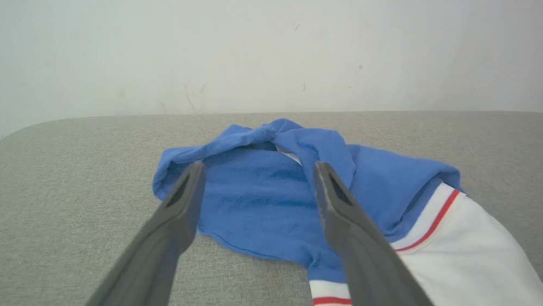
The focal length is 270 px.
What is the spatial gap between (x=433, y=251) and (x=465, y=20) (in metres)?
0.596

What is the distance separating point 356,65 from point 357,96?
77mm

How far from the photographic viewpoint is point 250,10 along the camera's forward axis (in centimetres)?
50.6

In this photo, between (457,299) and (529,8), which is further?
(529,8)

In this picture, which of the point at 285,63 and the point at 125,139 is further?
the point at 285,63

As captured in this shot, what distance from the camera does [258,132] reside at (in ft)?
0.869

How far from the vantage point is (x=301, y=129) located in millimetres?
272

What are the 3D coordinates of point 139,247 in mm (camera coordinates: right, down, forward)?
(-33, 23, 68)

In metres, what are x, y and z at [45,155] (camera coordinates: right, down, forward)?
(-0.295, 0.004, 0.342)

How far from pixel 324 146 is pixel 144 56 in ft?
1.529

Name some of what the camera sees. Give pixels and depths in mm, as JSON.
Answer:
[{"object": "garment", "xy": [259, 203], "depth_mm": 250}]

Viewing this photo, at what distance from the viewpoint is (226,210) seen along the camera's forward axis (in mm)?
248

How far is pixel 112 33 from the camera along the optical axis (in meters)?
0.504

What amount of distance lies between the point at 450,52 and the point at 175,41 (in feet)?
2.002

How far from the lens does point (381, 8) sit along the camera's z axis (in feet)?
1.735

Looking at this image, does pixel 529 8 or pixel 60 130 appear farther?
pixel 529 8

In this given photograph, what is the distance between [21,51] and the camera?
50.2cm

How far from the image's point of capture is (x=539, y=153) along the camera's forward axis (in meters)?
0.370
